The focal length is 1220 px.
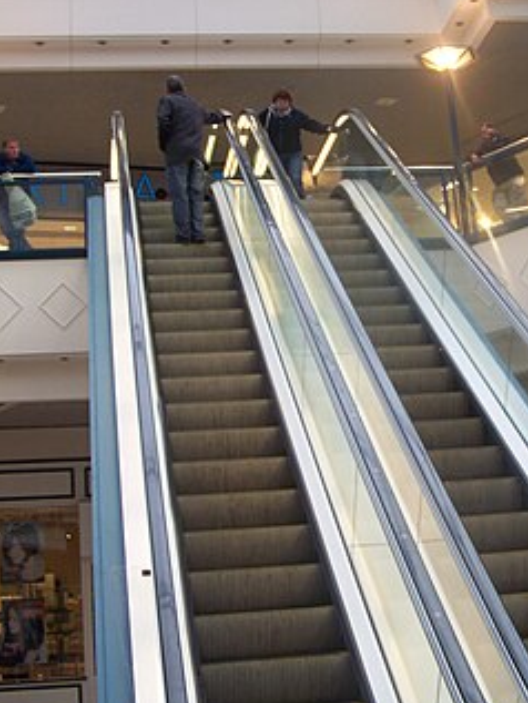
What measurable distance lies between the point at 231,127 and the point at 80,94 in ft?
21.4

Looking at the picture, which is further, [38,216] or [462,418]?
[38,216]

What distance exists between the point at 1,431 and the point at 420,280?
32.6 feet

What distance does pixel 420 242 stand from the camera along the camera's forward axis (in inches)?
394

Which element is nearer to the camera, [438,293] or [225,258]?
[438,293]

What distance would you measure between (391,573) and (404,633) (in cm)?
29

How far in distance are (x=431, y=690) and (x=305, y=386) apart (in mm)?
2810

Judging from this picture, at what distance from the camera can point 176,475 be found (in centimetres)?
721

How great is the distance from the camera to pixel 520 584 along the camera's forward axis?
256 inches

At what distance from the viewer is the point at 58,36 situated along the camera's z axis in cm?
1637

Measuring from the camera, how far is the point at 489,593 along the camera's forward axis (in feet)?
17.3

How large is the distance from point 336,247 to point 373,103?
30.4 feet

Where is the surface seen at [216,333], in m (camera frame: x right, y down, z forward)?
(-0.35, -0.13, 9.09)

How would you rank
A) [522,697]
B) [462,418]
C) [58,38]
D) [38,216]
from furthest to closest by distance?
[58,38] → [38,216] → [462,418] → [522,697]

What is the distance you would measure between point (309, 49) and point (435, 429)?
10.6m

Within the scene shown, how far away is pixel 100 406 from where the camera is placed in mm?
7461

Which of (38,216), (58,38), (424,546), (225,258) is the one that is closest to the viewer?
(424,546)

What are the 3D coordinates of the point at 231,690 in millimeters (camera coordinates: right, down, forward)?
(-144, 1523, 5716)

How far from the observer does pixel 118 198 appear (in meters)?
10.9

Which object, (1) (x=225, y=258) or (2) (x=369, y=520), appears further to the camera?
(1) (x=225, y=258)

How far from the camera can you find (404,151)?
22.4m

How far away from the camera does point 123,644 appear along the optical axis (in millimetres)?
5351

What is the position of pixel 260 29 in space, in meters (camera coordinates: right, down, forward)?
(-0.05, -4.47, 16.73)
